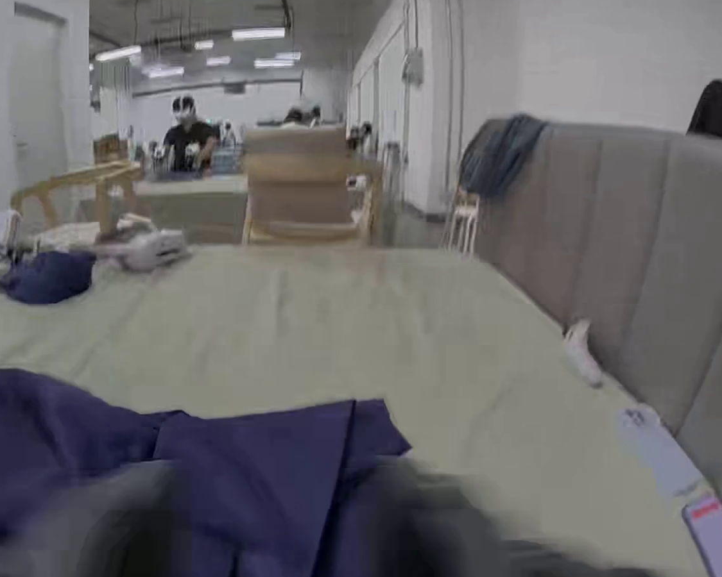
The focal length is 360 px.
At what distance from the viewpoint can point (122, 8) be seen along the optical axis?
19.190ft

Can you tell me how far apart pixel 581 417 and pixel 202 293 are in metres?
0.664

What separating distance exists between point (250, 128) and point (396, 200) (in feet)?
11.988

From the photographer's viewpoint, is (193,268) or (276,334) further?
(193,268)

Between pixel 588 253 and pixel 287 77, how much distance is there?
7.895 meters

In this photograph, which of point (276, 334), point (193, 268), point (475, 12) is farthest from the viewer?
point (475, 12)

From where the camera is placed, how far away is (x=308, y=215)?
4.548ft

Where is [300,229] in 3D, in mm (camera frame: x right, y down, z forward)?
(-229, -232, 1394)

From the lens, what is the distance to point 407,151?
4.206m

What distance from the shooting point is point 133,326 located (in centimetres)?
50.7

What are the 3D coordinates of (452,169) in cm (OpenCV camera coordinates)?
(95.3, -117.5, 352.3)

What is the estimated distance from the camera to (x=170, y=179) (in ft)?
8.625

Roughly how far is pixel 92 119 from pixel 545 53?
425.8 centimetres

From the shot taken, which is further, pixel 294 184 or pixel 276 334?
pixel 294 184

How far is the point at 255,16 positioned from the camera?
259.67 inches

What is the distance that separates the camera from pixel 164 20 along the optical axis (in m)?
6.217

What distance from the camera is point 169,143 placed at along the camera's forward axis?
9.628ft

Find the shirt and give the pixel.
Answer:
(189, 511)
